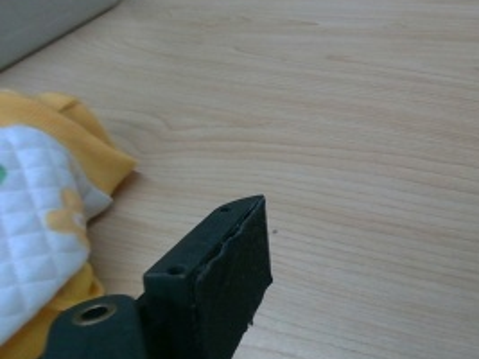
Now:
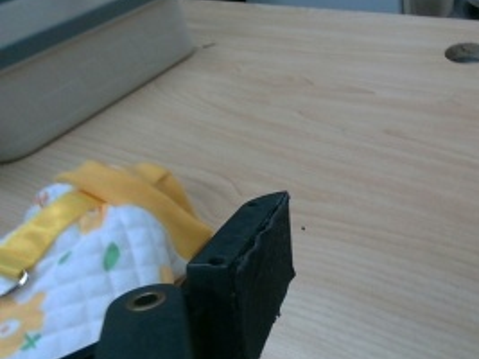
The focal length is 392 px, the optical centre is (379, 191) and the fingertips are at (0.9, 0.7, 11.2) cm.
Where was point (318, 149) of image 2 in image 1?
[256, 80]
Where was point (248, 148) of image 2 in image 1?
[179, 85]
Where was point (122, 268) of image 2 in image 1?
[11, 189]
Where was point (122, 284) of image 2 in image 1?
[11, 206]
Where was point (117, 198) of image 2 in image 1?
[5, 118]
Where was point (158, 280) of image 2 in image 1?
[60, 206]
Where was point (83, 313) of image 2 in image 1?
out of view
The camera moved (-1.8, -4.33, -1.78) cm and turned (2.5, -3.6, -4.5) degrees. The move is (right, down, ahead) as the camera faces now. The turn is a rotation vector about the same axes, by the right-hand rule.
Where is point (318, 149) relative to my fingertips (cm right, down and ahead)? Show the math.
Same point in image 1: (256, 80)
Lens distortion: small
Corrected for the turn = (256, 80) rotated by (-2.5, 3.6, 4.5) degrees = (292, 92)
Shift in y = 92 - 149 = -57 px
Pixels from centre = 92 - 191 = -99 px
Depth = (focal length × move down - pixels from centre × move ahead) / shift = (392 × (-4.33) - (-99) × (-1.78)) / (-57) = (-1697.36 - 176.22) / (-57) = -1873.58 / (-57) = 32.9 cm
Right of the camera = (x - centre x) × depth / focal length = (318 - 379) × 32.9 / 392 = -5.1 cm
Down from the camera = (y - centre y) × depth / focal length = (149 - 191) × 32.9 / 392 = -3.5 cm
Offset = (right, down, depth) - fingertips = (-5.1, -3.5, 32.9) - (0.9, 0.7, 11.2) = (-6.0, -4.2, 21.7) cm
Between the fingers? no
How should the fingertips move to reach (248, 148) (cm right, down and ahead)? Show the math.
Same point in image 1: (179, 85)
Lens distortion: small
Corrected for the turn = (179, 85) rotated by (-2.5, 3.6, 4.5) degrees = (219, 92)
Shift in y = 92 - 148 = -56 px
Pixels from centre = 92 - 191 = -99 px
Depth = (focal length × move down - pixels from centre × move ahead) / shift = (392 × (-4.33) - (-99) × (-1.78)) / (-56) = (-1697.36 - 176.22) / (-56) = -1873.58 / (-56) = 33.5 cm
Right of the camera = (x - centre x) × depth / focal length = (248 - 379) × 33.5 / 392 = -11.2 cm
Down from the camera = (y - centre y) × depth / focal length = (148 - 191) × 33.5 / 392 = -3.7 cm
Offset = (right, down, depth) - fingertips = (-11.2, -3.7, 33.5) - (0.9, 0.7, 11.2) = (-12.1, -4.4, 22.3) cm
Between the fingers? no
